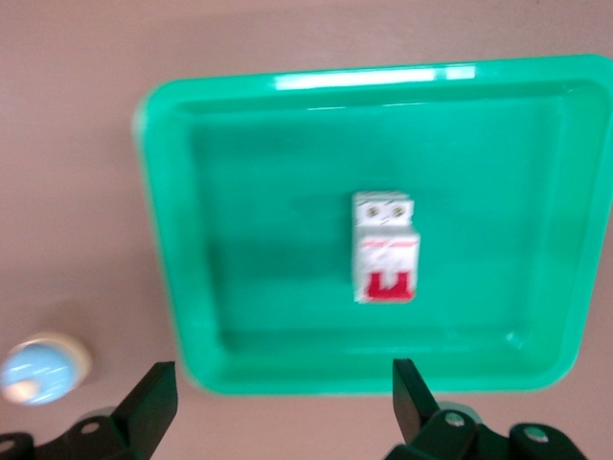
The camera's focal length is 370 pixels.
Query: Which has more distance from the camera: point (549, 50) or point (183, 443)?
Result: Point (183, 443) is farther.
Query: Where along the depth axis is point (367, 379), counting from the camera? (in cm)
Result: The depth is 32.2 cm.
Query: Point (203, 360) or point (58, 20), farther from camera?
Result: Point (203, 360) is the farther one.
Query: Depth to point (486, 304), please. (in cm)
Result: Depth: 32.2 cm.
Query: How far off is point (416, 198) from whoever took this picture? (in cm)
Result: I'd say 29.3 cm.
